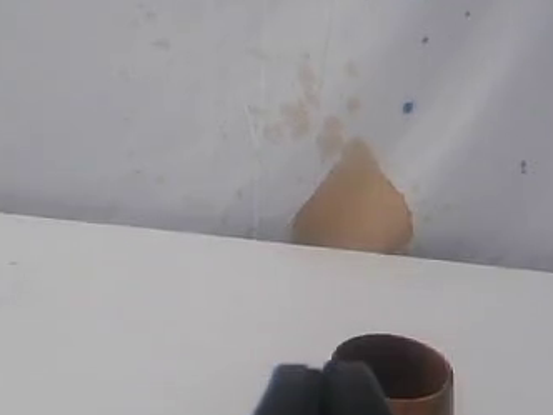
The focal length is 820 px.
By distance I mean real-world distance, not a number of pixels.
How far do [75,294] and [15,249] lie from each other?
10.0 cm

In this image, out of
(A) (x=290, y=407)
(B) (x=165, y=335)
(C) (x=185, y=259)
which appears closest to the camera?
(A) (x=290, y=407)

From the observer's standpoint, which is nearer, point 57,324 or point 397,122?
point 57,324

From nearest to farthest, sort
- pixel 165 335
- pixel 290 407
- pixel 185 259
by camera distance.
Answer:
pixel 290 407 → pixel 165 335 → pixel 185 259

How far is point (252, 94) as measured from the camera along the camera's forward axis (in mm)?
762

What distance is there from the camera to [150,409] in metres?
0.53

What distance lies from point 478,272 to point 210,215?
10.38 inches

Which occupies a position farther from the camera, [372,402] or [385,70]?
[385,70]

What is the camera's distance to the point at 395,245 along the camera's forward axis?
804mm

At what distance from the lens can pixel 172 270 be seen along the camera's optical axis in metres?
0.71

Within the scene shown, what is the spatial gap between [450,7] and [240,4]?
18.7cm

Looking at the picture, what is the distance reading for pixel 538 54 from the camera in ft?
2.38

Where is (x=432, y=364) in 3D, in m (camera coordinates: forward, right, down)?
(0.452, 0.086, 0.086)

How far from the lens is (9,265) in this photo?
700 millimetres

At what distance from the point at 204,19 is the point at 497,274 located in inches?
14.09

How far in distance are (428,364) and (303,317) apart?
0.684ft

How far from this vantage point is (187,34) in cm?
74.7

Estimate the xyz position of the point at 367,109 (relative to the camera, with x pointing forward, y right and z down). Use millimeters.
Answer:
(759, 85, -92)

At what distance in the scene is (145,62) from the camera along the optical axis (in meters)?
0.76

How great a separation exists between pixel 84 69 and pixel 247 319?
29.4 centimetres

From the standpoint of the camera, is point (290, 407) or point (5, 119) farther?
point (5, 119)

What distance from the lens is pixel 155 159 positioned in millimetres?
793

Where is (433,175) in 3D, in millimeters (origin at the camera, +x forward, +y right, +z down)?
(776, 150, -30)
